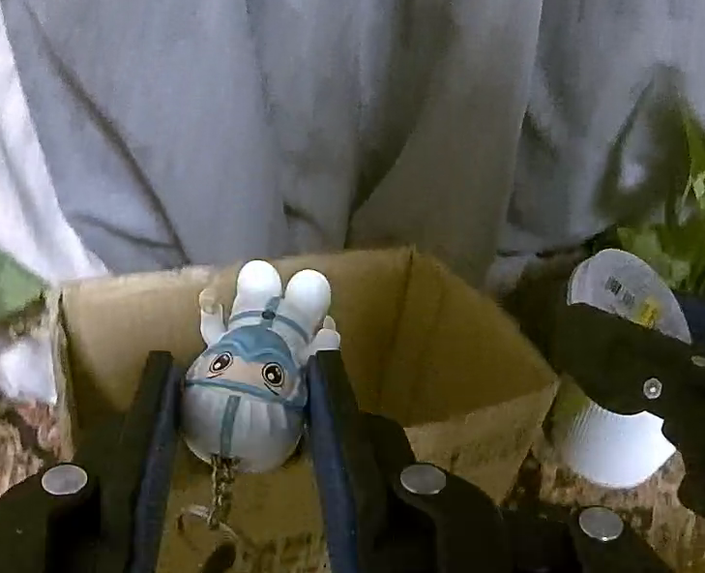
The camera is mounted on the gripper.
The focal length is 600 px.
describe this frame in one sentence A black gripper holds a white and blue figurine keychain upside down over an open cardboard box, with a white ribbed item and some green leaves off to the right.
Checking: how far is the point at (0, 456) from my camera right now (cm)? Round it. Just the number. 35
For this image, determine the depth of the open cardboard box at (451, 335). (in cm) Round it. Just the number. 37
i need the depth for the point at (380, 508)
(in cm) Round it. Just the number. 8
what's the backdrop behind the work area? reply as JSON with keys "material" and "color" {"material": "fabric", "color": "gray"}
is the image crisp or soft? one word Soft
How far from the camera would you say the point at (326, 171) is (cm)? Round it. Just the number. 37
